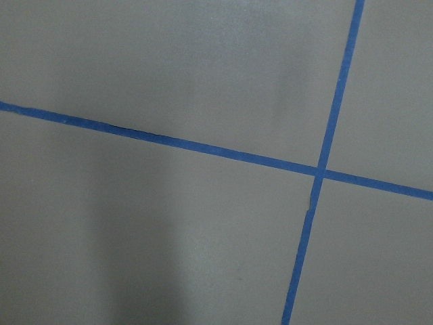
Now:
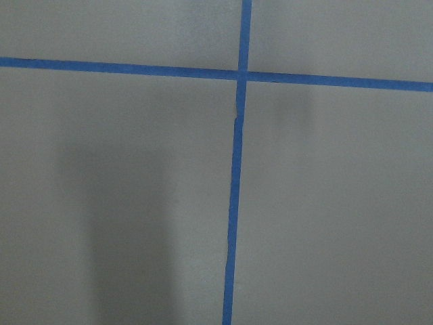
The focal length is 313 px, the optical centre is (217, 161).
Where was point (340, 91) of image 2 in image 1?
[405, 198]
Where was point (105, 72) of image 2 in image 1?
[194, 150]
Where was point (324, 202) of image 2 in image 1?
[373, 296]
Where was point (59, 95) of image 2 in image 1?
[147, 165]
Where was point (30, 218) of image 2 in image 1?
[99, 276]
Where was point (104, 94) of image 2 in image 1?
[190, 170]
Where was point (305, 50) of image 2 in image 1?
[380, 157]
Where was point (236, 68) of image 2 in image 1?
[315, 165]
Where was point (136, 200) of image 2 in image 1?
[202, 272]
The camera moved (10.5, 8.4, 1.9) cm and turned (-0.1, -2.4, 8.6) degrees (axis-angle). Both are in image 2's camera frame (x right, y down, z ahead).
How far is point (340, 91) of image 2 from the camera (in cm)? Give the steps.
Same point in image 1: (405, 198)
Lens distortion: small
Corrected for the turn = (405, 198) rotated by (0.1, 2.4, -8.6) degrees = (427, 168)
Disparity in x = 427 - 340 = 87 px
Pixels from centre = 427 - 217 = 210 px
Depth = (focal length * move right - pixels from centre * move ahead) / disparity = (313 * 10.5 - 210 * 1.9) / 87 = (3286.5 - 399) / 87 = 2887.5 / 87 = 33.2 cm
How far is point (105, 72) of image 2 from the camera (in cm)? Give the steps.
Same point in image 1: (194, 150)
Lens distortion: small
Corrected for the turn = (194, 150) rotated by (0.1, 2.4, -8.6) degrees = (206, 152)
Disparity in x = 206 - 105 = 101 px
Pixels from centre = 206 - 217 = -11 px
Depth = (focal length * move right - pixels from centre * move ahead) / disparity = (313 * 10.5 - (-11) * 1.9) / 101 = (3286.5 - (-20.9)) / 101 = 3307.4 / 101 = 32.7 cm
